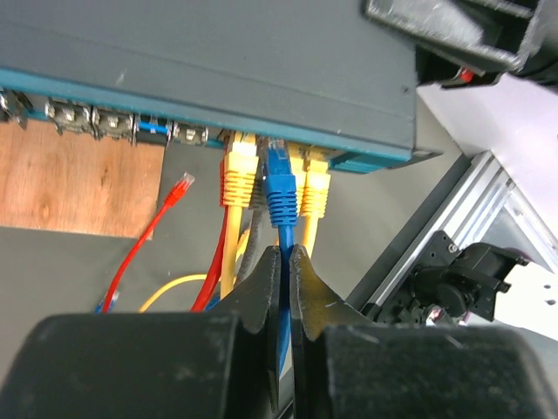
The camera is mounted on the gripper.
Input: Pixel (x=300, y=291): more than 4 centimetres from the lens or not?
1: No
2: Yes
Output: 2
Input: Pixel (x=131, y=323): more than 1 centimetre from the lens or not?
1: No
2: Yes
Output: 2
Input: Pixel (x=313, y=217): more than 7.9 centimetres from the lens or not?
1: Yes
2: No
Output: 1
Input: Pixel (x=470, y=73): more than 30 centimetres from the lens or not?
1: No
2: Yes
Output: 1
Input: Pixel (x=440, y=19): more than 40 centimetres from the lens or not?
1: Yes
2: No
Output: 2
